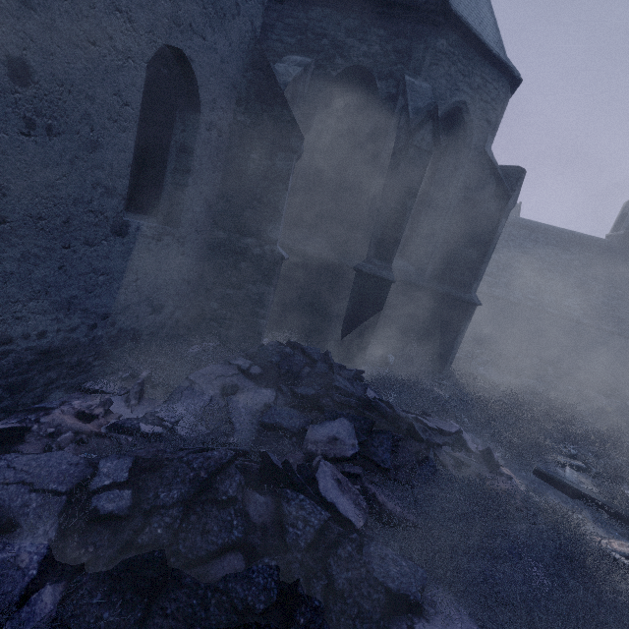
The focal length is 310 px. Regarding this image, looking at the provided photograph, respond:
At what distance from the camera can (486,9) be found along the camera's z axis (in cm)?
754

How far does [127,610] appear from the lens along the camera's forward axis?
1.67 m

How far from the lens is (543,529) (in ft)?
10.8

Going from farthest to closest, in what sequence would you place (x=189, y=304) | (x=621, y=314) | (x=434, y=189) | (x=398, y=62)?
(x=621, y=314) → (x=434, y=189) → (x=398, y=62) → (x=189, y=304)

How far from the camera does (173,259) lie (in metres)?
4.63

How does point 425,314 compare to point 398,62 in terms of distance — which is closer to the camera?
point 398,62

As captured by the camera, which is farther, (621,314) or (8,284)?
(621,314)

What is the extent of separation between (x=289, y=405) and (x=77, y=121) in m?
3.61

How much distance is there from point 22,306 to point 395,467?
410 cm

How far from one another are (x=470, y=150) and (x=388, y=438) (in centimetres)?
719

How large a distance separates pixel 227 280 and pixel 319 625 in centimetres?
466

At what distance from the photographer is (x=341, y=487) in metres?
2.75

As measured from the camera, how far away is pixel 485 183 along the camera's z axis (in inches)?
300

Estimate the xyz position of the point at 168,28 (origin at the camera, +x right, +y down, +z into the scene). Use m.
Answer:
(-1.55, -3.03, 3.33)

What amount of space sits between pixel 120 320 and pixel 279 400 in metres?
2.29

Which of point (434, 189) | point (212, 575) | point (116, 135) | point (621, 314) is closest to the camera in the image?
point (212, 575)

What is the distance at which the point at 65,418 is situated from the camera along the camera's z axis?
310cm

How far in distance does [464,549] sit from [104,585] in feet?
9.09

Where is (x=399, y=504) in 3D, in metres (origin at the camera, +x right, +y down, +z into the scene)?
(0.86, 1.93, 3.19)

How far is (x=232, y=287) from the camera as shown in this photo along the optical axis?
5.51 meters

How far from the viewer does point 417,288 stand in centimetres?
802

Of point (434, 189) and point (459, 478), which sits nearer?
point (459, 478)

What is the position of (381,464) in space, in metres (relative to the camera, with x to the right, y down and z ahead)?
(0.74, 1.65, 3.46)
